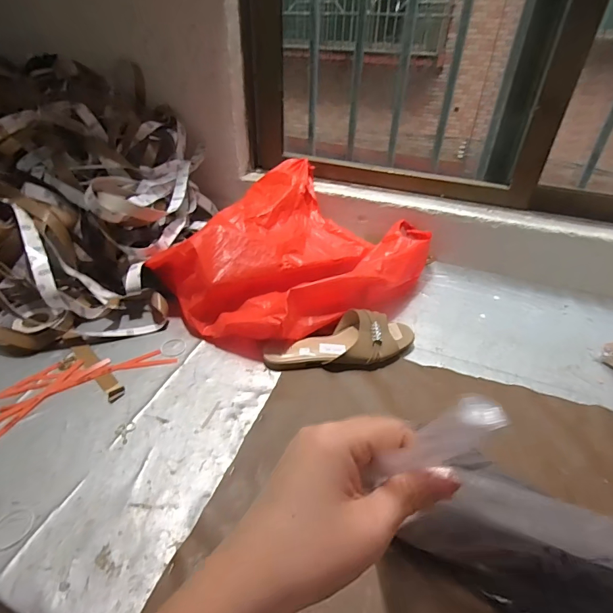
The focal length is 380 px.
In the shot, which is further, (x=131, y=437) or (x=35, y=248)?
(x=35, y=248)

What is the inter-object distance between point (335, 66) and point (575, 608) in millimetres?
1013

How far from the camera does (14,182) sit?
686mm

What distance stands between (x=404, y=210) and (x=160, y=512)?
27.62 inches

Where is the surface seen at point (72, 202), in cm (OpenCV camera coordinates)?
(-40.9, -18.1, 67.1)

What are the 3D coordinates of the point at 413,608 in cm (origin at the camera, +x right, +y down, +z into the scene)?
(9.7, 27.3, 34.8)

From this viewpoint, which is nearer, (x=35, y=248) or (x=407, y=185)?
(x=35, y=248)

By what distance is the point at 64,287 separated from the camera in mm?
673

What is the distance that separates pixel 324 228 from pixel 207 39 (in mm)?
461

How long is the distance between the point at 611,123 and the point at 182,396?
95.2 cm

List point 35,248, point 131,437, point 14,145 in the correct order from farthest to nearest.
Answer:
point 14,145, point 35,248, point 131,437

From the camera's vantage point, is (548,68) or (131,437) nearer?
(131,437)

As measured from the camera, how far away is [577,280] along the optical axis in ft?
2.553

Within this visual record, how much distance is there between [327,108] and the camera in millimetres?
948

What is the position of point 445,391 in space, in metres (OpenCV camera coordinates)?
(0.200, 0.122, 0.552)

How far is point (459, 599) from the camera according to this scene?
35.4cm

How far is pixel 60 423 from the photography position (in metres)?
0.494

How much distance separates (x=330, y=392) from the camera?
540 millimetres

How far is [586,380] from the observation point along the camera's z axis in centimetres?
59.2

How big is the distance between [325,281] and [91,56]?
0.845m

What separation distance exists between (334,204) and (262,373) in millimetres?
480

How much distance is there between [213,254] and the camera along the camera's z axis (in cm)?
62.7

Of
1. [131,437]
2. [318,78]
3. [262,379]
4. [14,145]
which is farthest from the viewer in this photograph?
[318,78]
